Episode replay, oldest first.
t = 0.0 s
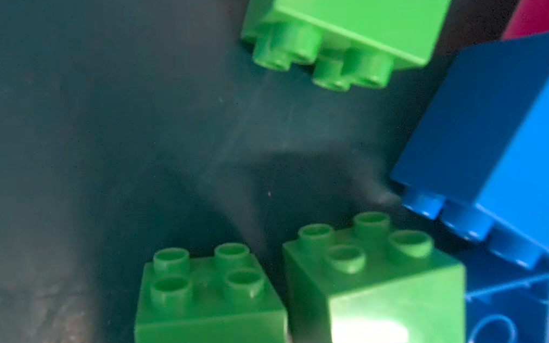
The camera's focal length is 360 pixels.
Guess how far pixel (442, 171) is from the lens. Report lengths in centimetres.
9.5cm

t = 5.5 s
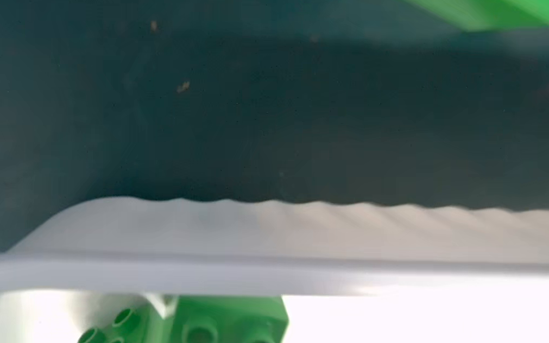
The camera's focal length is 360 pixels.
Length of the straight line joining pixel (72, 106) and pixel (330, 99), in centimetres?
8.4cm

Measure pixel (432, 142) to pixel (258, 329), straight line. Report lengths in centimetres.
8.4cm

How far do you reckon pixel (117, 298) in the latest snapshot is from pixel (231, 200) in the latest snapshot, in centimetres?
5.5cm

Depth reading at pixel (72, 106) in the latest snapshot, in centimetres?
11.0cm

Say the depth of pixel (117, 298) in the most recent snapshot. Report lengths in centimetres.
12.7cm

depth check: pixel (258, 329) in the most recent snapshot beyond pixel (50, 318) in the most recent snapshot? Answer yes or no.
no

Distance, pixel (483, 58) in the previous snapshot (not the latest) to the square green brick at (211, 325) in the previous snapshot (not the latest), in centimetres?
8.9cm

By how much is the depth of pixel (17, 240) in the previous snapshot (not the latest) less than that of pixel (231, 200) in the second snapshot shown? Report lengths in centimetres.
4.0cm

